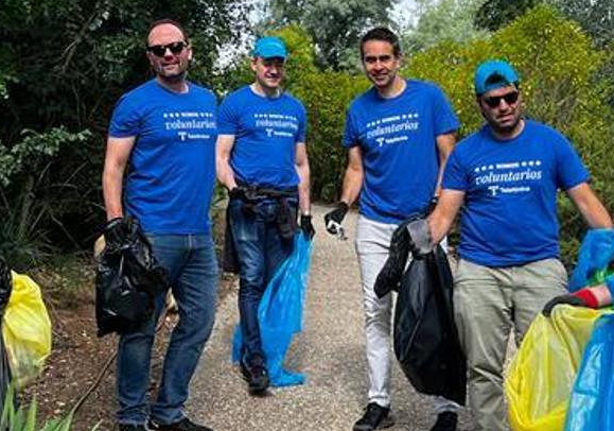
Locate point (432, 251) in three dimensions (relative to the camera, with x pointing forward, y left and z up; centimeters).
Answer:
(427, -58, -16)

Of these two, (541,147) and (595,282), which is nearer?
(595,282)

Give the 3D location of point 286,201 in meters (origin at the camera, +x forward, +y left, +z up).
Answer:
(5.40, 0.11, 0.08)

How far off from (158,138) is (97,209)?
14.0 feet

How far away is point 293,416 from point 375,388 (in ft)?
1.75

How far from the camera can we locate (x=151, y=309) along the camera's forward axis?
433cm

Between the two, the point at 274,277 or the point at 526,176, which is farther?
the point at 274,277

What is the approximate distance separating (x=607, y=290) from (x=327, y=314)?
5.21m

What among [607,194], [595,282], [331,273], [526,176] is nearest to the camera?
[595,282]

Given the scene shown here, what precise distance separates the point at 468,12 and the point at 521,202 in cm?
3908

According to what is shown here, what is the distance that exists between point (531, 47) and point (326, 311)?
545 centimetres

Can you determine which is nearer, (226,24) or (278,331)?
(278,331)

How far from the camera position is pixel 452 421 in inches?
186

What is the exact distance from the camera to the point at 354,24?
37.4 metres

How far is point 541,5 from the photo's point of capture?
41.8 feet

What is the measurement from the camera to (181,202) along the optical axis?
4.46 meters

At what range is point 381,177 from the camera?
4.80 metres

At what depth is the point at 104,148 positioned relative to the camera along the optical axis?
8397 mm

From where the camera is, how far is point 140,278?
422cm

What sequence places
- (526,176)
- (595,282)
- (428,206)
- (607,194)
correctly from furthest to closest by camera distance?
1. (607,194)
2. (428,206)
3. (526,176)
4. (595,282)

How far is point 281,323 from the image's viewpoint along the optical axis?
18.3ft

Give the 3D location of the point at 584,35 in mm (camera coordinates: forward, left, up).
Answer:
(12378, -3703, 2391)

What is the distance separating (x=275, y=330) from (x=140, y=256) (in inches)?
60.1
